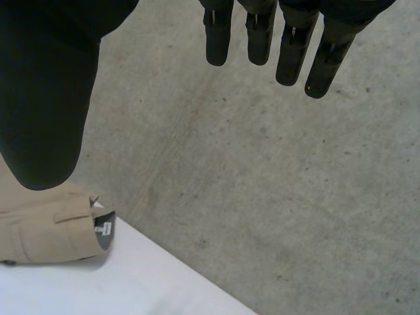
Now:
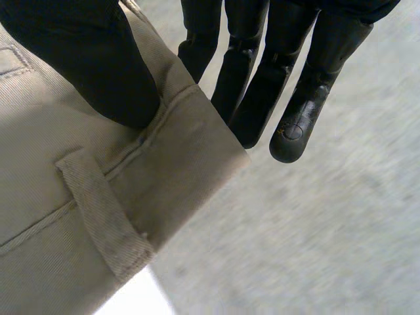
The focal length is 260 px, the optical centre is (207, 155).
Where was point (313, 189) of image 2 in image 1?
[288, 117]
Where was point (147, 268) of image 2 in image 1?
[170, 254]
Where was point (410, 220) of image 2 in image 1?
[377, 108]
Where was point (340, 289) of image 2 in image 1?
[345, 192]
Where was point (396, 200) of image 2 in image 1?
[360, 96]
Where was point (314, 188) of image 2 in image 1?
[289, 116]
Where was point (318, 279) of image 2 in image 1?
[324, 192]
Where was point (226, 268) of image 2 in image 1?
[241, 221]
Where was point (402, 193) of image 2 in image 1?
[362, 88]
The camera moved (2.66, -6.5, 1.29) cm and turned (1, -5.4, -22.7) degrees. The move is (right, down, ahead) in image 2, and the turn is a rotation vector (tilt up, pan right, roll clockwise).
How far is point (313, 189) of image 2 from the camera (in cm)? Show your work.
Match in image 1: (288, 117)
Lens distortion: small
With the camera's turn undone = (288, 117) rotated by (-1, 5.4, 22.7) degrees = (323, 160)
Parallax in y = 160 − 189 = -29 px
Pixels from centre = 160 − 155 = 5 px
Depth = (focal length × move down − pixels from centre × move ahead) ÷ parallax = (260 × (-6.5) − 5 × 1.29) ÷ (-29) = (-1690 − 6.45) ÷ (-29) = -1696.45 ÷ (-29) = 58.5 cm
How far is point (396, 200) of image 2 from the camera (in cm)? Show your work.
Match in image 1: (360, 96)
Lens distortion: small
With the camera's turn undone = (360, 96) rotated by (-1, 5.4, 22.7) degrees = (405, 169)
Parallax in y = 169 − 200 = -31 px
Pixels from centre = 169 − 155 = 14 px
Depth = (focal length × move down − pixels from centre × move ahead) ÷ parallax = (260 × (-6.5) − 14 × 1.29) ÷ (-31) = (-1690 − 18.06) ÷ (-31) = -1708.06 ÷ (-31) = 55.1 cm
